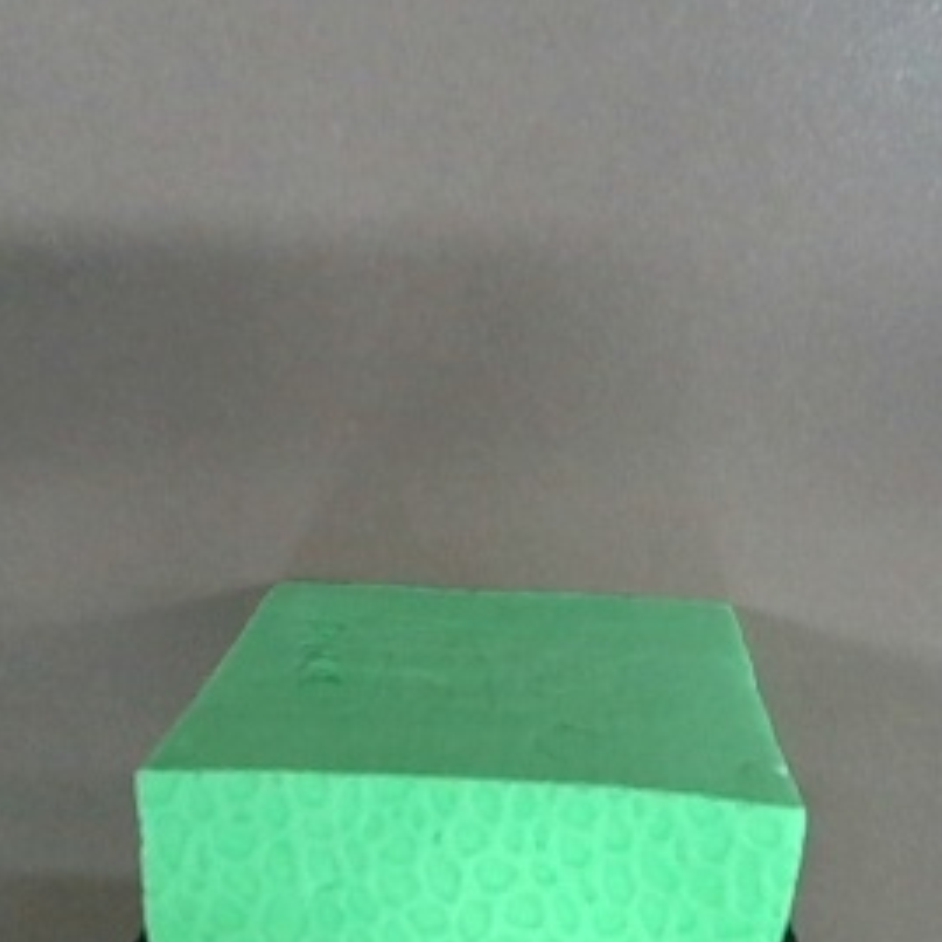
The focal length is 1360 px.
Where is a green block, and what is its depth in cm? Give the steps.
Position in the image: (474, 838)
Edge pixels: (148, 920), (786, 920)
Size in the image = 786 - 148 = 638 px
Physical size: about 5.8 cm
Distance = focal length * physical size / size in the image = 1360 * 5.8 / 638 = 12.4 cm
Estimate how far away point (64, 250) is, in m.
0.17
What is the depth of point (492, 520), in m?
0.17
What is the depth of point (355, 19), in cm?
16.4
